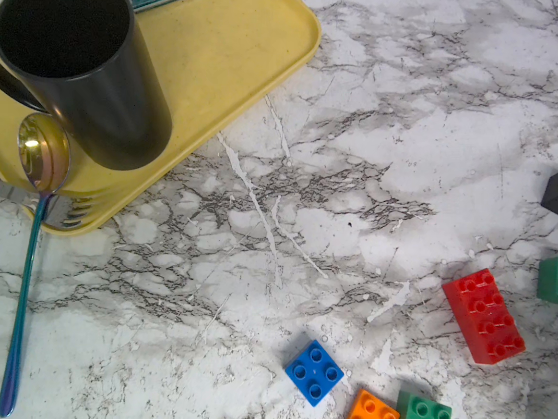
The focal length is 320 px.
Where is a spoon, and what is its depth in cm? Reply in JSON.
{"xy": [43, 145], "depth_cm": 23.6}
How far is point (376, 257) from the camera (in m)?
0.267
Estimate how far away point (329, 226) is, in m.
0.270
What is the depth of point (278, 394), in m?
0.239
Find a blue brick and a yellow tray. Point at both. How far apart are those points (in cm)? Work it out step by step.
Blue brick: pixel (315, 374), depth ~ 22.6 cm
Yellow tray: pixel (229, 39), depth ~ 30.0 cm
Difference in the image plane ~ 27.6 cm
Depth difference = 30.0 - 22.6 = 7.4 cm
Total distance = sqrt(difference in the image plane**2 + depth difference**2) = sqrt(27.6**2 + 7.4**2) = 28.6 cm
